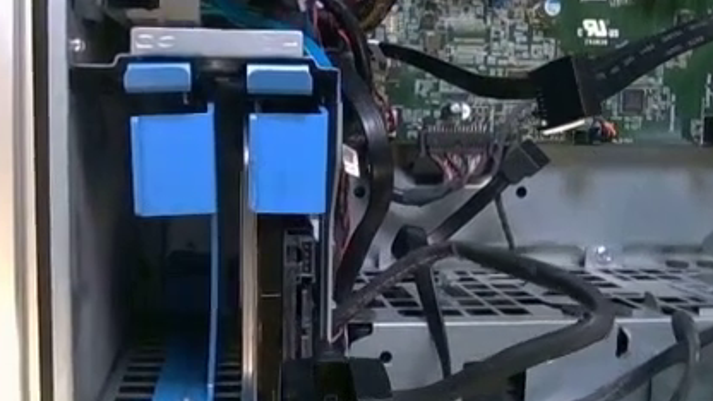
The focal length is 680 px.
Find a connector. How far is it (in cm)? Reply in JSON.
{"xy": [568, 89], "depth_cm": 14.3}
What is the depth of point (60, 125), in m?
0.159
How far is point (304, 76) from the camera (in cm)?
17.1
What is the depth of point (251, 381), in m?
0.189
